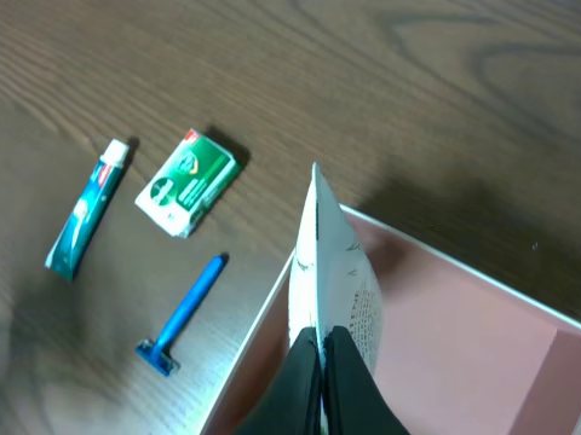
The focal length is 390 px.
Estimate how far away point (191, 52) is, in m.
0.407
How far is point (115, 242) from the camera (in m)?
0.387
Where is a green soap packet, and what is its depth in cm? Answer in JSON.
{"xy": [199, 170], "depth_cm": 35.0}
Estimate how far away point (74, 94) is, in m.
0.429
